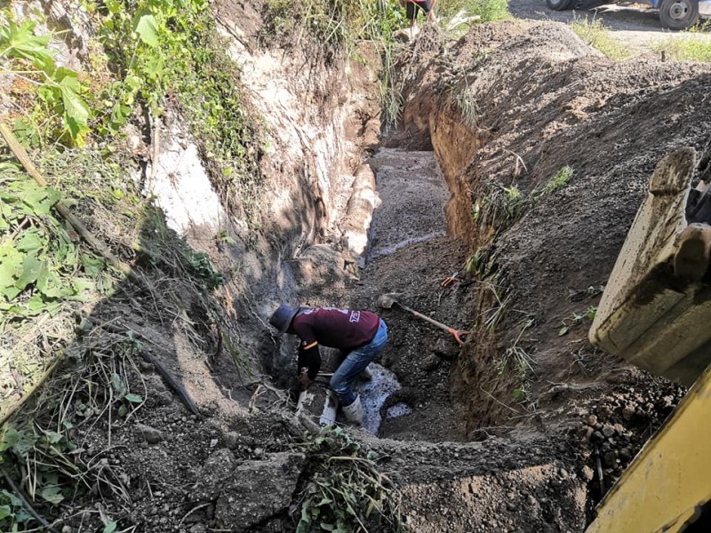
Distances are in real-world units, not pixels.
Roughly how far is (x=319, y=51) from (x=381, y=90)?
1391 millimetres

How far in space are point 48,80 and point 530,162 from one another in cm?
425

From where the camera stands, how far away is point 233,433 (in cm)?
224

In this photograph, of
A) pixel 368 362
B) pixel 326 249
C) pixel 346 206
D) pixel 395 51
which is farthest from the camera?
pixel 395 51

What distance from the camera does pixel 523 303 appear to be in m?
3.42

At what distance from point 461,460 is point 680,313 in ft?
3.95

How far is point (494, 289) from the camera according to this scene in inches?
150

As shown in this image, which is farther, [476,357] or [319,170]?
[319,170]

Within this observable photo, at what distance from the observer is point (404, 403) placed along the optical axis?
13.8ft

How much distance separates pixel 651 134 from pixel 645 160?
1.26 ft

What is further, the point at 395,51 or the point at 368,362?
the point at 395,51

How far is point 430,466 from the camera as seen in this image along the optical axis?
7.07 feet

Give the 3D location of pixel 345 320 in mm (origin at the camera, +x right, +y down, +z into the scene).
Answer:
(-91, 476, 4004)

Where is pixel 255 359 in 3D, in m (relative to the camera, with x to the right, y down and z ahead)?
(-0.82, 0.76, 3.71)

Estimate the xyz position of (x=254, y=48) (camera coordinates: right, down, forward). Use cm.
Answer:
(-120, -260, 538)

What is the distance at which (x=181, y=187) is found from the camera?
371 cm

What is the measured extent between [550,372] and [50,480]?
2.65 metres

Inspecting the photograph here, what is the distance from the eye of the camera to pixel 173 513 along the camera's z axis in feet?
6.28

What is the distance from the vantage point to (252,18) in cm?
543

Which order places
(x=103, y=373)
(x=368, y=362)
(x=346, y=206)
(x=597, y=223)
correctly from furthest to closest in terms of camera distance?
(x=346, y=206) → (x=368, y=362) → (x=597, y=223) → (x=103, y=373)

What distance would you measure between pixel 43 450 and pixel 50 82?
2077 mm

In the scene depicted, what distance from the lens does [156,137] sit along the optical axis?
3537 millimetres

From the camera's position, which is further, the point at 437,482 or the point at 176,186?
the point at 176,186
